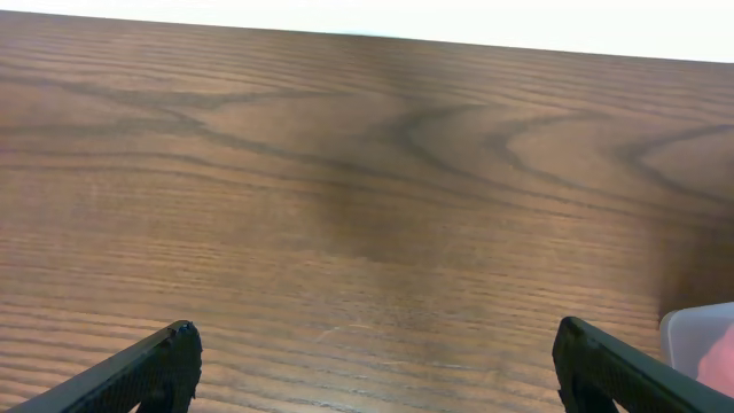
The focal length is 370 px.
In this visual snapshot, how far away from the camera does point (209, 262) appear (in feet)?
0.96

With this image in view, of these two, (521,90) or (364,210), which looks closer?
(364,210)

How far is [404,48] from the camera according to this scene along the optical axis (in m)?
0.35

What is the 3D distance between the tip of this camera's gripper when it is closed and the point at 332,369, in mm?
195

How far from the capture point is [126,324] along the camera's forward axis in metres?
0.28

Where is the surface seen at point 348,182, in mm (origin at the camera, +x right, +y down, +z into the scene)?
(-18, -20, 311)

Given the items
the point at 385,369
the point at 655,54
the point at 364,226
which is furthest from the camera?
the point at 655,54

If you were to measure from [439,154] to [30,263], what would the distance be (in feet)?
1.13

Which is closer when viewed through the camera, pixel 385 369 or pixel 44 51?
pixel 385 369

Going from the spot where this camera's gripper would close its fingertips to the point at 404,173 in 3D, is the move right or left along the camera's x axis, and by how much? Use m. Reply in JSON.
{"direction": "right", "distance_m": 0.030}

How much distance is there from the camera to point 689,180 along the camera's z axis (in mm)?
308

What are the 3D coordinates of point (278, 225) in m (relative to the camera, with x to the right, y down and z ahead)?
(-0.074, 0.015, 0.301)

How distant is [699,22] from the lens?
0.961ft

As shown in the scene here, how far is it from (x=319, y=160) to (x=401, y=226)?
0.296ft

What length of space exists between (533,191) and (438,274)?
0.11m

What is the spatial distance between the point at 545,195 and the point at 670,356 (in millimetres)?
143

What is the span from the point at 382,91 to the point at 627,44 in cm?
21.8

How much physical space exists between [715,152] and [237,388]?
1.415 feet

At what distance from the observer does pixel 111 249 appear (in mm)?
297

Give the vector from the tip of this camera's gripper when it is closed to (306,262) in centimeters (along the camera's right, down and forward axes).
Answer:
(-4.8, 0.9, 19.7)

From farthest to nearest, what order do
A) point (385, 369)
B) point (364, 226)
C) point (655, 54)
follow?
point (655, 54) → point (364, 226) → point (385, 369)

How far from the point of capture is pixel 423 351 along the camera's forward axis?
272mm

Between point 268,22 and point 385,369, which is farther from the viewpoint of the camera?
point 268,22

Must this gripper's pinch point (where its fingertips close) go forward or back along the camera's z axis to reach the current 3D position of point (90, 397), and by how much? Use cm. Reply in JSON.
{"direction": "back", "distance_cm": 3.2}

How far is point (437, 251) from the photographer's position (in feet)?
0.96

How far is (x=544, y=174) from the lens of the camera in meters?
0.31

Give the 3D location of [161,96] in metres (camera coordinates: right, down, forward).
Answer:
(-0.190, -0.101, 0.337)
